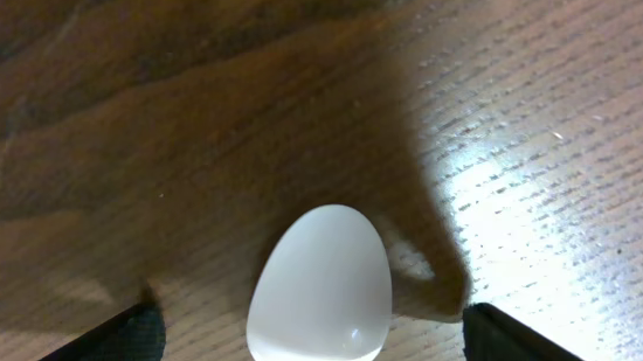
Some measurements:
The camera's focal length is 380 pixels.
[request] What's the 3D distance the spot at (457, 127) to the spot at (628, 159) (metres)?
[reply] 0.041 metres
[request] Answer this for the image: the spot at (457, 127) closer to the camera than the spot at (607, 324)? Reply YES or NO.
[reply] YES
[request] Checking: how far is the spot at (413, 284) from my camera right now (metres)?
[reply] 0.095 metres
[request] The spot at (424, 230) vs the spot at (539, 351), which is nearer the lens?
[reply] the spot at (539, 351)
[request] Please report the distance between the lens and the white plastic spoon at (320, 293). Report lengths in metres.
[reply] 0.088 metres
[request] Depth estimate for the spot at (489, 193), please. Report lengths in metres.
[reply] 0.087 metres
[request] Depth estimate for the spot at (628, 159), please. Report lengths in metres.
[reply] 0.087 metres
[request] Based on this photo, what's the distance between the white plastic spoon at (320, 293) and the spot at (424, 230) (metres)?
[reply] 0.028 metres
